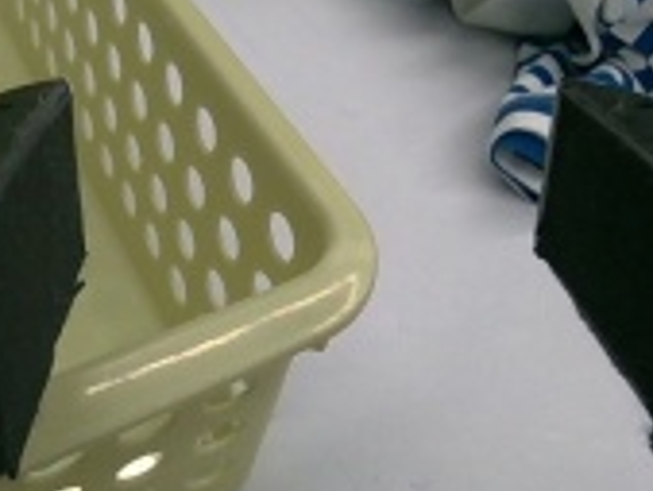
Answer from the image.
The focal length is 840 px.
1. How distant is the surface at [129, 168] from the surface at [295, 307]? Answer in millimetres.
97
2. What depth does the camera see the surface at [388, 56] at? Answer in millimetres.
314
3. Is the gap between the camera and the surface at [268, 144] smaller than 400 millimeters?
yes
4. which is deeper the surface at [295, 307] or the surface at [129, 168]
surface at [129, 168]
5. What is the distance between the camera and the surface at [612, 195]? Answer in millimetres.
96
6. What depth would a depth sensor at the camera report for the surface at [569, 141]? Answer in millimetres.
104
